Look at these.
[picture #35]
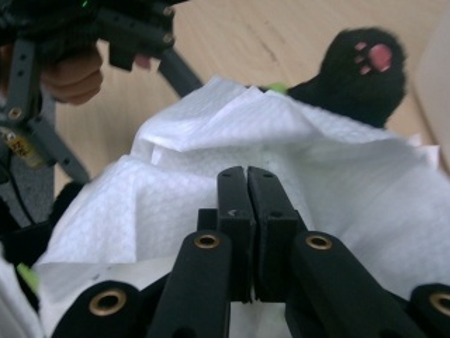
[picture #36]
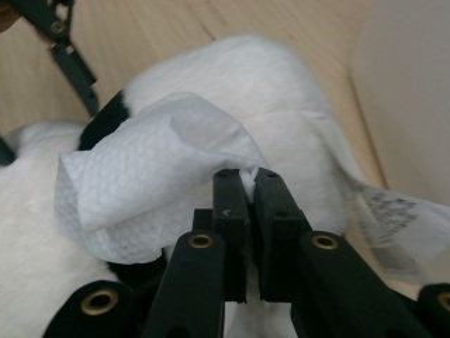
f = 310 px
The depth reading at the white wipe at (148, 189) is 98 mm.
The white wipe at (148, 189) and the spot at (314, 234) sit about 53 mm from each other.
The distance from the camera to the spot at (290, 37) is 346 mm.
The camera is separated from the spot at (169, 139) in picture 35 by 132 mm.
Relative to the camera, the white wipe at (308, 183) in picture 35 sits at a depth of 134 mm.
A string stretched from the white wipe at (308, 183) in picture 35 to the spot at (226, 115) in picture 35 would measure 47 mm.
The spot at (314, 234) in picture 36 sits 72 mm from the camera.
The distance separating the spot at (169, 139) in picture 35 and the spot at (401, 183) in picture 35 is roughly 99 mm.
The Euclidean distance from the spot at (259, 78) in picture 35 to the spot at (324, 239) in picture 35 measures 301 mm.
